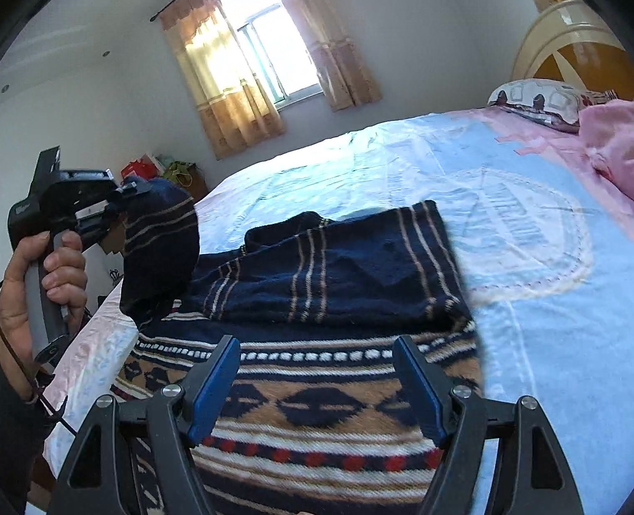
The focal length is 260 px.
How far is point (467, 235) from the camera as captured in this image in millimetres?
276

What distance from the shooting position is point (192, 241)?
1.172 ft

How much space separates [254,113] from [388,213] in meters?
2.086

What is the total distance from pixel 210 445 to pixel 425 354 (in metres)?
0.191

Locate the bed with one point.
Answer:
(561,276)

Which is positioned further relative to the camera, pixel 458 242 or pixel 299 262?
pixel 299 262

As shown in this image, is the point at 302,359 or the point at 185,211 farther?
the point at 185,211

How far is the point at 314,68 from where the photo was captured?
5.198 ft

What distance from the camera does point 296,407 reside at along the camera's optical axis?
17.1 centimetres

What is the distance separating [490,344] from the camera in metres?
0.156

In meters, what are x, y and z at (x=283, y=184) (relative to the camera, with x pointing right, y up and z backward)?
(-0.100, 0.219, -0.744)

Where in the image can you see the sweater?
[333, 268]

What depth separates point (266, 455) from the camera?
0.139 m

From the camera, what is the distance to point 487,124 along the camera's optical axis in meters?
0.613

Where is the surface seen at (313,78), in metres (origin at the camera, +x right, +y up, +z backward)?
(-0.023, 1.506, -1.756)

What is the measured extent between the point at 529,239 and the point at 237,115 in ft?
7.676

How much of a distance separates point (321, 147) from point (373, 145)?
351mm

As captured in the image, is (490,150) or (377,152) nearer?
(490,150)

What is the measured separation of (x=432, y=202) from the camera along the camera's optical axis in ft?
1.041
